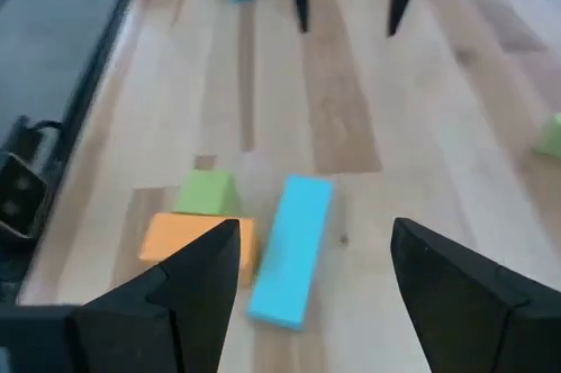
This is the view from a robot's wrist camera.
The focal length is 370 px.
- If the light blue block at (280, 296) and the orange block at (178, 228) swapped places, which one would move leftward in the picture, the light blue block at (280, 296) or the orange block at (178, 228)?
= the light blue block
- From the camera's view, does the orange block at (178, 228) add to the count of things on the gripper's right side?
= no
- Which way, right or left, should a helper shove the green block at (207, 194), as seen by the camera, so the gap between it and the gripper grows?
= left
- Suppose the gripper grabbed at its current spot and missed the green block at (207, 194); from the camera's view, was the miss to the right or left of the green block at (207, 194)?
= right
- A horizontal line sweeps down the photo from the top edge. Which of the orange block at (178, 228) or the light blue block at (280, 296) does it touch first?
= the orange block
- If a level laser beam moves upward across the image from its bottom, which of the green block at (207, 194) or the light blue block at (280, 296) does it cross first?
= the light blue block
